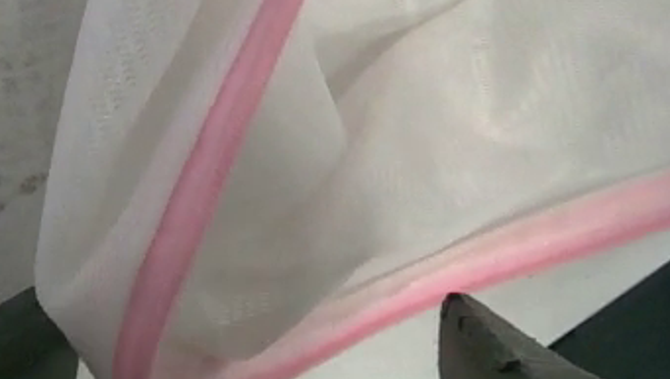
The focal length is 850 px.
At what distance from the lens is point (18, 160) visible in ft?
0.48

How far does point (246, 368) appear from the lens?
0.17 meters

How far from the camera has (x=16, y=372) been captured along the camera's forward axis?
0.11 m

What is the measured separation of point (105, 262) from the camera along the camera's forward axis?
116mm

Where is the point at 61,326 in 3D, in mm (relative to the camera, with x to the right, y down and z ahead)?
(-40, 20, 122)

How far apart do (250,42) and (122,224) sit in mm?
30

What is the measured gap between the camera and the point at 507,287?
0.881 feet

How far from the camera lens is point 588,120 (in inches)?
7.90

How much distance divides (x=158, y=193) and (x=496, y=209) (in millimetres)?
103

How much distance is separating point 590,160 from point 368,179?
0.188 ft

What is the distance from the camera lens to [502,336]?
118mm

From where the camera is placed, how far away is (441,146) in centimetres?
18.8

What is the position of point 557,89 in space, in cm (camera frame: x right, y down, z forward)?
(5.0, -2.3, 19.7)

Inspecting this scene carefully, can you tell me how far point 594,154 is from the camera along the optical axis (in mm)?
203

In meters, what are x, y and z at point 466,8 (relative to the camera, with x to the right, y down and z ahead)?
(0.029, -0.040, 0.190)

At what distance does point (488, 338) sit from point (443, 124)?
7.9 cm
